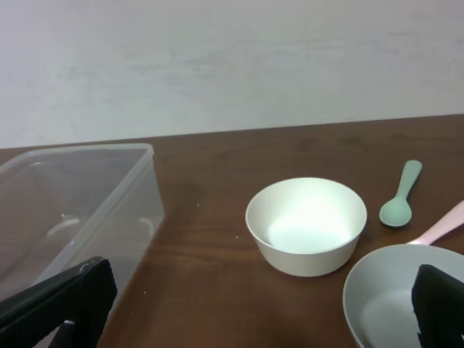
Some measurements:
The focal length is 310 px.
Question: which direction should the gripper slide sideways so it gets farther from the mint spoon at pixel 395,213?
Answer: left

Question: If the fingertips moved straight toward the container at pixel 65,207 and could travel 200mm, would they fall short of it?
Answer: Yes

